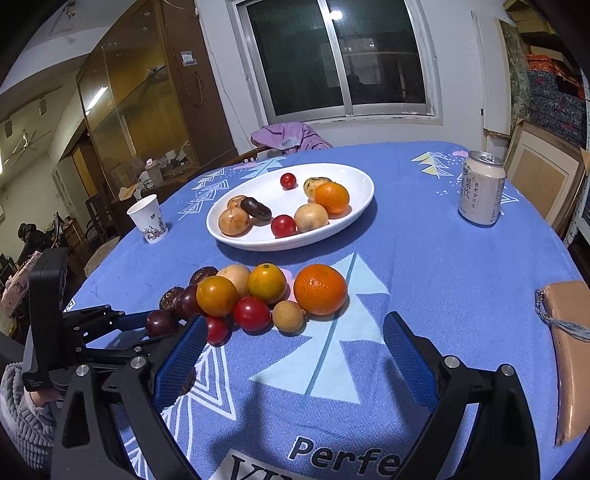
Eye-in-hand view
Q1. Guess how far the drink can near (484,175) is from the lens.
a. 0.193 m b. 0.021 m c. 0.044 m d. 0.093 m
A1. a

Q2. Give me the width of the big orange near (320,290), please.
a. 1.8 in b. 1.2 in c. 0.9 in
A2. a

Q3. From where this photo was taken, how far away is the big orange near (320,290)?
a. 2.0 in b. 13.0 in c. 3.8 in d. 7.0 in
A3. d

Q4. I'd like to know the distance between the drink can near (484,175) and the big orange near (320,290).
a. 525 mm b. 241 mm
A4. b

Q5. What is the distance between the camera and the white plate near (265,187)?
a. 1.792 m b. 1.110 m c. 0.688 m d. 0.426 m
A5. d

